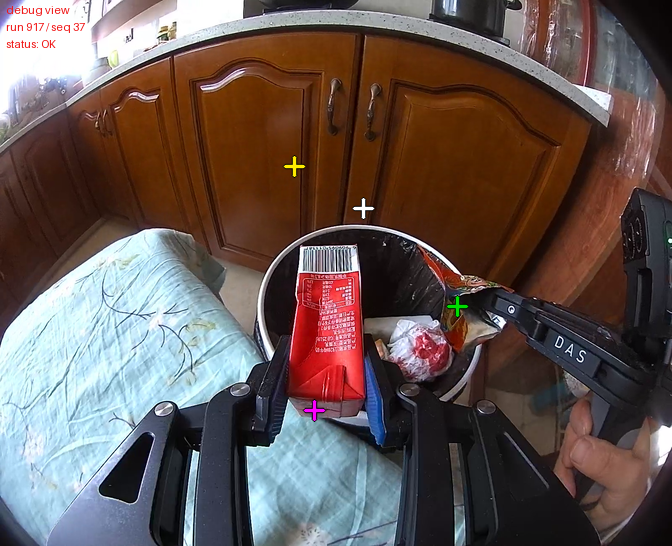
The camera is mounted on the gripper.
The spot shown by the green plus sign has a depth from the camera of 151 mm.
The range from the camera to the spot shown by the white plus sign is 541 mm.
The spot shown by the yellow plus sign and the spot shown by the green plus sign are 470 mm apart.
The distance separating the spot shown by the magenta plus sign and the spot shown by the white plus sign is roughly 492 mm.
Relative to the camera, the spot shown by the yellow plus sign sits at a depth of 518 mm.
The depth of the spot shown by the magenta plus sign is 101 mm.
